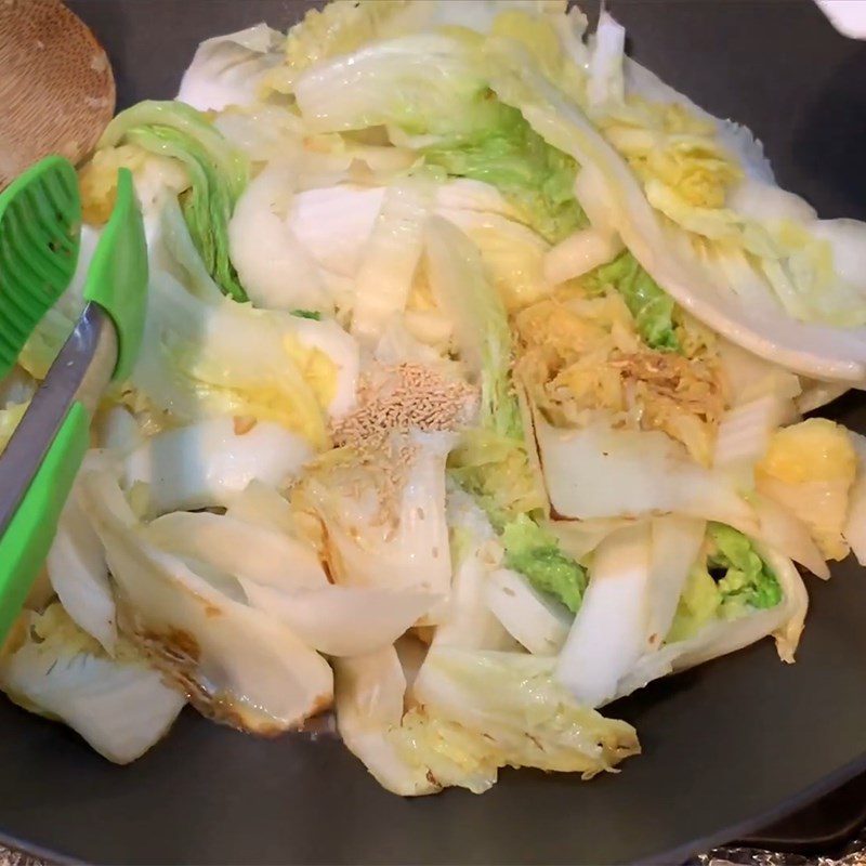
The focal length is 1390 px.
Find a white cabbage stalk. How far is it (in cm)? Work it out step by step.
Pixel: (205, 628)
Endpoints: (81, 483), (302, 721)
Size in pixels = √((302 − 81)² + (721 − 483)²) = 325 px
Real size ≈ 10.0 cm
Depth = focal length × real size / size in pixels = 1390 × 10.0 / 325 = 42.8 cm
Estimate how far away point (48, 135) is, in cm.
52.2
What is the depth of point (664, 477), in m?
0.437
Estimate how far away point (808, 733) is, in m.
0.405
